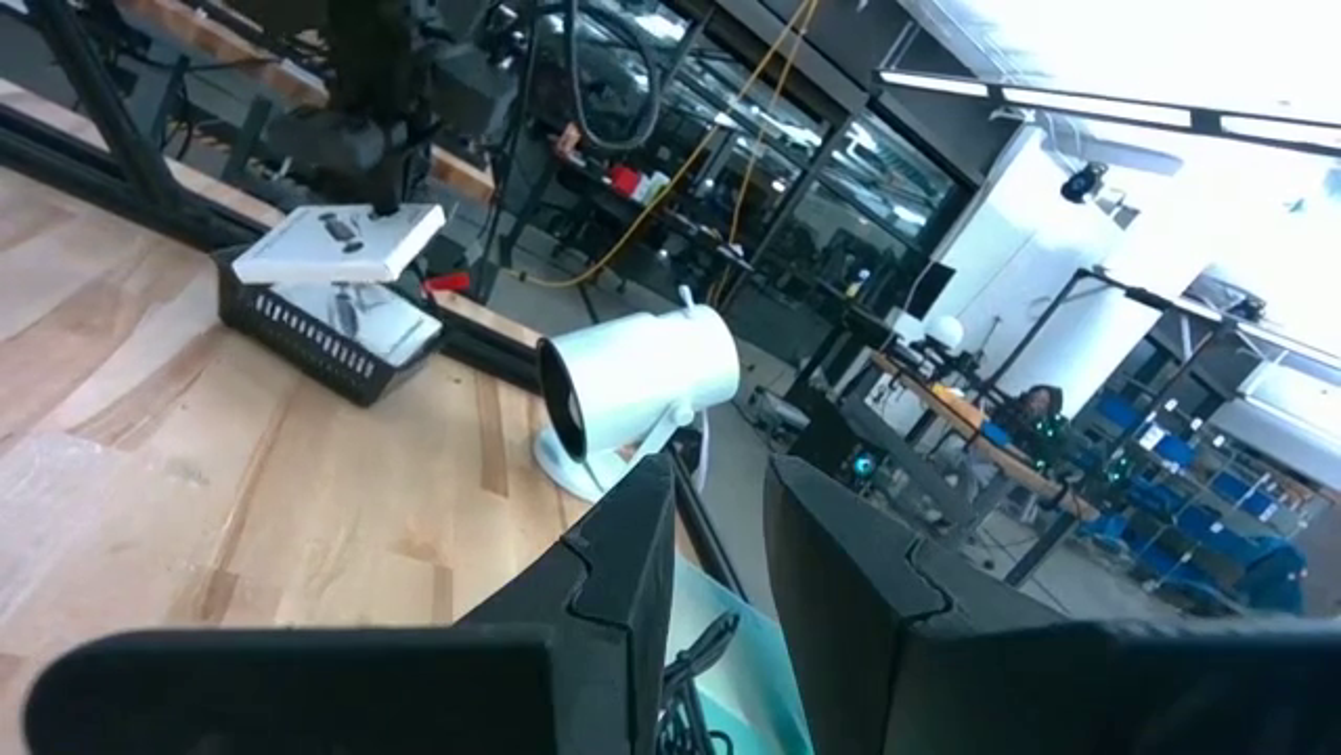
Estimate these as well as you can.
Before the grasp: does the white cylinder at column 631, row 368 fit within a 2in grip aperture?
No.
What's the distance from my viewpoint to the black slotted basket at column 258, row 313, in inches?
18.5in.
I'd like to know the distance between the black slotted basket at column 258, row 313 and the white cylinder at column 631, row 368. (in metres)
0.268m.
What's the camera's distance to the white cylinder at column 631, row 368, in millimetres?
544mm.
